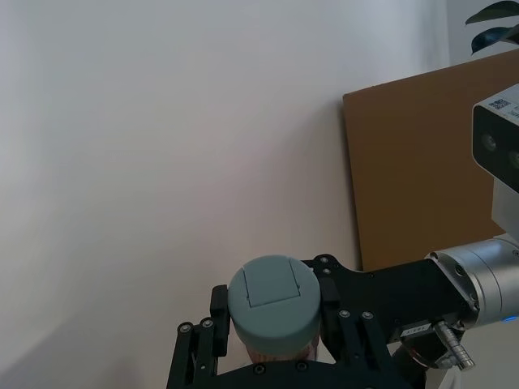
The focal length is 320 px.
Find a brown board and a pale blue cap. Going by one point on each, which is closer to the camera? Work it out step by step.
Brown board: pixel (422, 192), depth ≈ 77.5 cm
Pale blue cap: pixel (274, 293), depth ≈ 17.7 cm
Compare the depths: 17.7 < 77.5
Closer: pale blue cap
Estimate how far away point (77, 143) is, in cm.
42.7
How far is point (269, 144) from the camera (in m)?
0.693
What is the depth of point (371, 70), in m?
1.042
